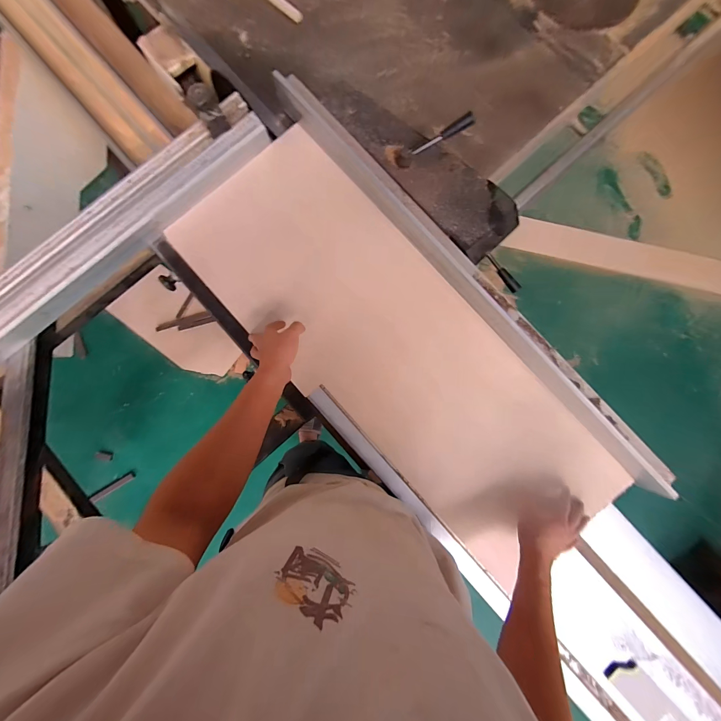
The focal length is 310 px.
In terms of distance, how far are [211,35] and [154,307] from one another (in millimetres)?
1020

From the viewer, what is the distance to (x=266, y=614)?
212mm

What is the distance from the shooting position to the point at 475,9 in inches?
29.67

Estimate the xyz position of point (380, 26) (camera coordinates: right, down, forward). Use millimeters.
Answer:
(49, -816, 748)

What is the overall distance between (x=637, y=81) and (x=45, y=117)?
1.797 meters

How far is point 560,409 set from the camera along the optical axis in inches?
24.71

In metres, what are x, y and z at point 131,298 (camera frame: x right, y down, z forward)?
(-1.012, -0.272, 1.352)

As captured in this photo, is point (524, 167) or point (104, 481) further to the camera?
point (104, 481)

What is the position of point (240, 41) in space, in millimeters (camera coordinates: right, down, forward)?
(-282, -750, 719)

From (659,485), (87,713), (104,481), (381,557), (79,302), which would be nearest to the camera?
(87,713)

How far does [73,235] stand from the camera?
60.0 cm

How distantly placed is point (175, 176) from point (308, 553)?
2.412ft

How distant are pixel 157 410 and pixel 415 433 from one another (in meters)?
1.272

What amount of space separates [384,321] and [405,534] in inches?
16.50

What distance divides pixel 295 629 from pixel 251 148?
0.813 meters

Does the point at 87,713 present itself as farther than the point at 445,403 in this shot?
No

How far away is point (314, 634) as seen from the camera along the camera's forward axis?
211 mm

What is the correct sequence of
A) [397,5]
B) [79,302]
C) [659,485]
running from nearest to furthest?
[659,485], [79,302], [397,5]

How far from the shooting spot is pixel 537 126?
70.8 centimetres

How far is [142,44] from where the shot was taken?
2.678 feet

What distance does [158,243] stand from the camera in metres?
0.669

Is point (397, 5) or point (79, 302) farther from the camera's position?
point (397, 5)

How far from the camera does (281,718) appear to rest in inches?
6.39
